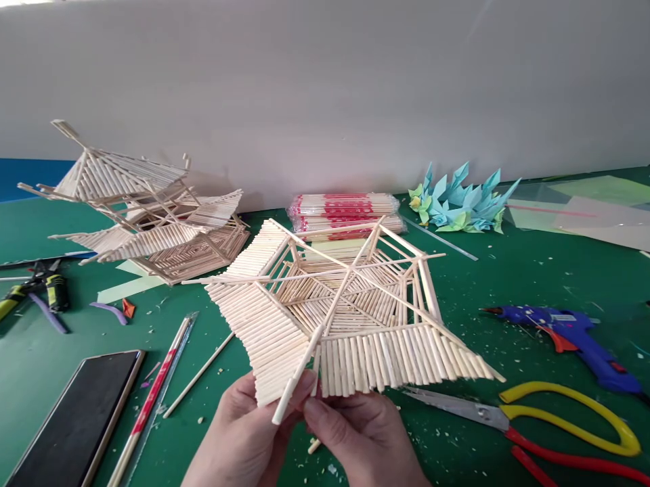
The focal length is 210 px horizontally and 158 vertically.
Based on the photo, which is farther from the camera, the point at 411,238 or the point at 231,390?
the point at 411,238

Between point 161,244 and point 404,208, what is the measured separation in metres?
0.49

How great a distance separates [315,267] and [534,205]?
553 millimetres

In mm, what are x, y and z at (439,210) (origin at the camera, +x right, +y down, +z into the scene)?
(239, -93, 446)

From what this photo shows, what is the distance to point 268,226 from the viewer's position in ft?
1.02

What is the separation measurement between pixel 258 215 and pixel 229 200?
0.15 metres

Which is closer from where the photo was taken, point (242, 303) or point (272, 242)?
point (242, 303)

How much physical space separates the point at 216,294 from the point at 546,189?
0.79 metres

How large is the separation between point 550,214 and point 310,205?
529 millimetres

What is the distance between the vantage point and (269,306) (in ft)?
0.69

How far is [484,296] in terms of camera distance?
1.075ft

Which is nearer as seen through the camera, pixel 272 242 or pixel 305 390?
pixel 305 390

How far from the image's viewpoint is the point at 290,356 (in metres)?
0.17

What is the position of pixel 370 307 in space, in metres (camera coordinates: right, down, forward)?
(0.066, 0.124, 0.316)

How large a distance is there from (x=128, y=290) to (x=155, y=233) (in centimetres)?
17.3

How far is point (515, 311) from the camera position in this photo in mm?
281

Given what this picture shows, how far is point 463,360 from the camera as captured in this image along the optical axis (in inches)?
6.39

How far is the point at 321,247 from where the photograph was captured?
421 mm

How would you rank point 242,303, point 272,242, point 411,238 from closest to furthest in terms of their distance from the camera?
point 242,303 → point 272,242 → point 411,238

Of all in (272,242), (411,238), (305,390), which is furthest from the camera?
(411,238)

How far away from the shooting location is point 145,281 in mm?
396

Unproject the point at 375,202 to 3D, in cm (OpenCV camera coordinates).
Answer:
(10.6, -11.6, 44.9)

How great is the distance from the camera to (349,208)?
1.433 feet
